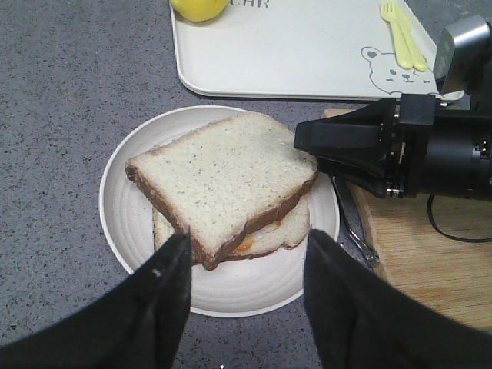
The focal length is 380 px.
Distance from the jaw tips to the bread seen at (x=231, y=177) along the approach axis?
The bread seen at (x=231, y=177) lies ahead of the gripper tips, along the gripper axis, by 18.9 cm.

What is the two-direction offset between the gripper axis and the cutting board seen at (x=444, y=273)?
In gripper coordinates, pointing the fingers straight at the cutting board seen at (x=444, y=273) calls for a shift of 17.3 cm to the right and 12.7 cm down.

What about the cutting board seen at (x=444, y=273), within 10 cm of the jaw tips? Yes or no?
No.

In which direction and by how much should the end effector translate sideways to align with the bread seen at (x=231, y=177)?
Lining my fingers up with the bread seen at (x=231, y=177) takes a sideways move of 0.9 cm to the left.

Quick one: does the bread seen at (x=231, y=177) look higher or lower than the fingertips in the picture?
In the picture, the bread seen at (x=231, y=177) appears higher than the fingertips.

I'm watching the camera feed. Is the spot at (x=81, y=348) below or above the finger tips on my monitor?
The spot at (x=81, y=348) appears below the finger tips in the picture.

